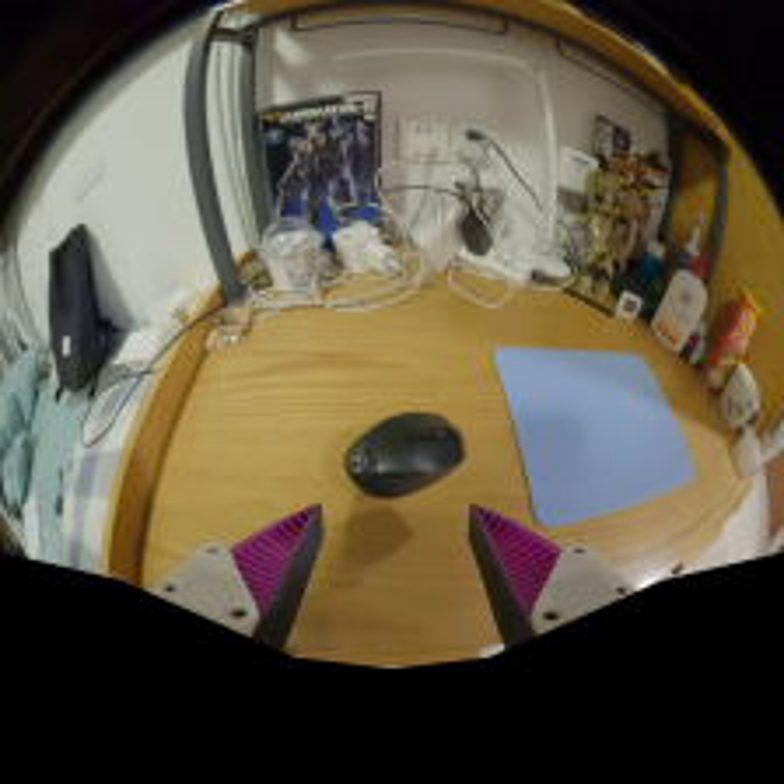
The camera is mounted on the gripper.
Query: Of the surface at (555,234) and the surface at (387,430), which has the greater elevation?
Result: The surface at (555,234)
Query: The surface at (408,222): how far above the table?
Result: 35 millimetres
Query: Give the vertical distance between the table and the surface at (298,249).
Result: 77 millimetres
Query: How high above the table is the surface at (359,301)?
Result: 0 millimetres
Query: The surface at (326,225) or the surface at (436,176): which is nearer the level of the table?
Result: The surface at (326,225)
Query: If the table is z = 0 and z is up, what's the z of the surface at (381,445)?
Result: 33 millimetres
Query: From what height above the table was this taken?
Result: 248 millimetres
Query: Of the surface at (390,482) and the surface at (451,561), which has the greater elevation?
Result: The surface at (390,482)
